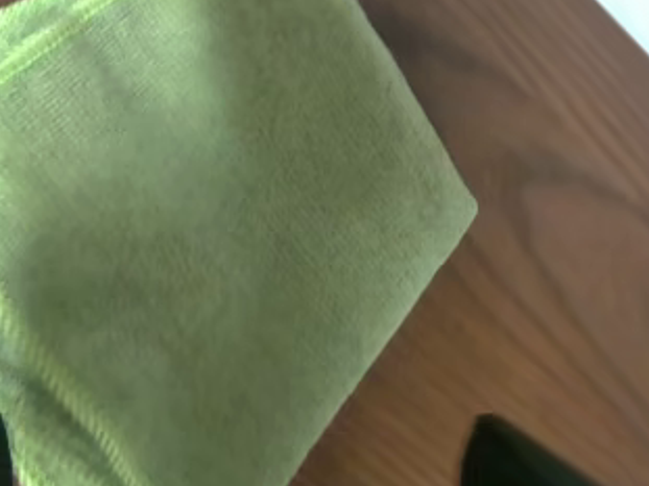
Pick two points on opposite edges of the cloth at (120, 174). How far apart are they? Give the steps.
Real size ≈ 14.5 cm
Edges: (16, 5), (298, 463)
Size in pixels = √((298 - 16)² + (463 - 5)²) = 538 px
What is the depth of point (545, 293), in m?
0.28
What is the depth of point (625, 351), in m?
0.30
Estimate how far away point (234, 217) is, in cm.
17.6
